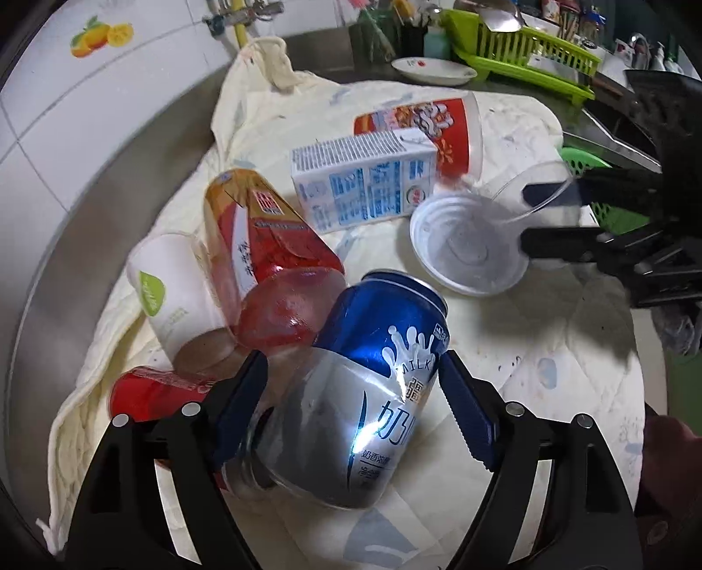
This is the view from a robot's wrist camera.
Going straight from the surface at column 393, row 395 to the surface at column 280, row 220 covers 4.4 inches.
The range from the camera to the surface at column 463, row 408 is 3.3 inches.
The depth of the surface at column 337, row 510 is 4.6 inches.
